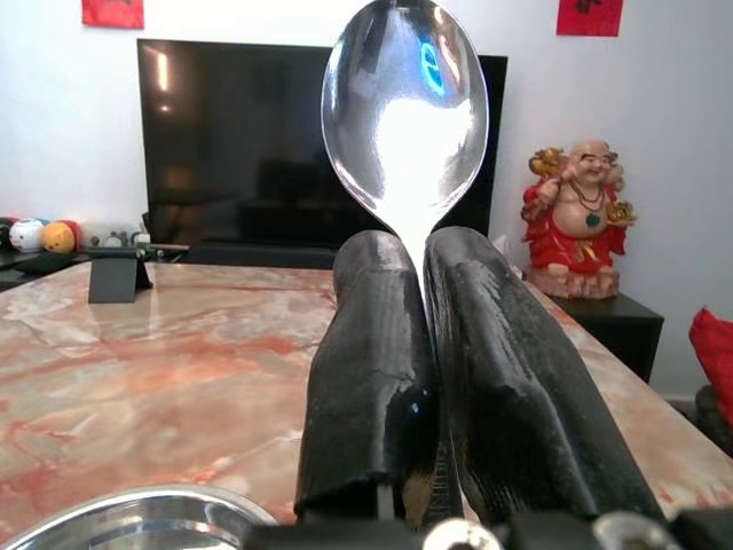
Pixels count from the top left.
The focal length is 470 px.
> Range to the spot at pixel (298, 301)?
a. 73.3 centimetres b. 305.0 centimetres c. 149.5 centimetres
a. 73.3 centimetres
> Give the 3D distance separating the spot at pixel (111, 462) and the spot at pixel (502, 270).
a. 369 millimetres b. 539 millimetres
a. 369 millimetres
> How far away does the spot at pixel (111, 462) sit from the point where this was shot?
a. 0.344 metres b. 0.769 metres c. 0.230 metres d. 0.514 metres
a. 0.344 metres
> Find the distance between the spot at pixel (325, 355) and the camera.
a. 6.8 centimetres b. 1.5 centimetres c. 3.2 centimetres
a. 6.8 centimetres
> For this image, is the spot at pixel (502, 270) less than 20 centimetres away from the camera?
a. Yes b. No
a. Yes
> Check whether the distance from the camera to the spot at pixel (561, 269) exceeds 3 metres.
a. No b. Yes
a. No
